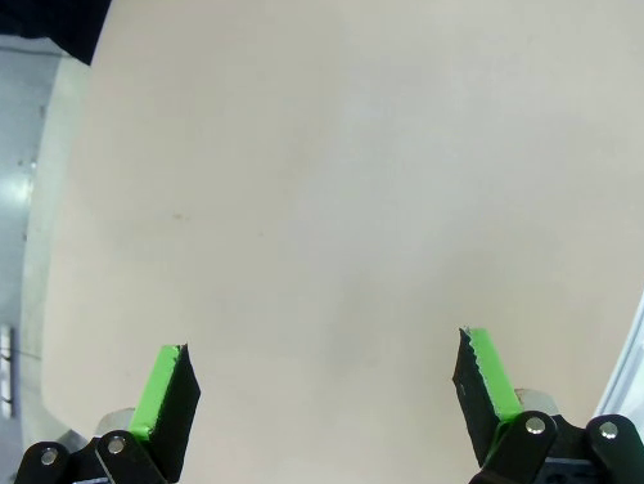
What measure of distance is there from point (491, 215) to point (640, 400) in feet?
1.10

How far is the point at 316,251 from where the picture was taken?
408mm

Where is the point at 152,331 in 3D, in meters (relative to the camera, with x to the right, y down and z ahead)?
(-0.178, 0.095, 0.464)

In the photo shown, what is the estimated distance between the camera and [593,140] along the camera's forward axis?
0.34m

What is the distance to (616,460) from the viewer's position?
7.6 cm

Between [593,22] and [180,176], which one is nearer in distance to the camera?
[593,22]

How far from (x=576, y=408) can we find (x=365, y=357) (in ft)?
0.65

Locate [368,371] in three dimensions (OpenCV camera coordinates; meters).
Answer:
(0.041, 0.115, 0.404)

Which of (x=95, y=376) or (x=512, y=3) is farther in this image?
(x=95, y=376)

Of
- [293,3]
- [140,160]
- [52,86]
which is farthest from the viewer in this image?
[52,86]

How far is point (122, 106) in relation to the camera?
456 millimetres

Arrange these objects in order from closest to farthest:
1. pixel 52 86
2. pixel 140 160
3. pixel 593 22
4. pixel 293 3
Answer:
pixel 593 22 < pixel 293 3 < pixel 140 160 < pixel 52 86

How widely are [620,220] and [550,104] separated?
0.11 m

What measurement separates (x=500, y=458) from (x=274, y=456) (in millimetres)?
404

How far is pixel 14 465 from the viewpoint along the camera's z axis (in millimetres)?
1889

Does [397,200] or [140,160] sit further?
[140,160]

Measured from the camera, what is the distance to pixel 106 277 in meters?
0.48

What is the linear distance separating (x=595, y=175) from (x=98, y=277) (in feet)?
1.66

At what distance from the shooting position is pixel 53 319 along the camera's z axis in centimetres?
50.8

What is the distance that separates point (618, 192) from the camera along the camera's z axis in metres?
0.33

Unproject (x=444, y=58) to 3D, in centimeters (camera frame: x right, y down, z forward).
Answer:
(10.4, -15.4, 36.5)

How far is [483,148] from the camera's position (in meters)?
0.36

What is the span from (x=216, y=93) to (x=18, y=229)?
1.74m
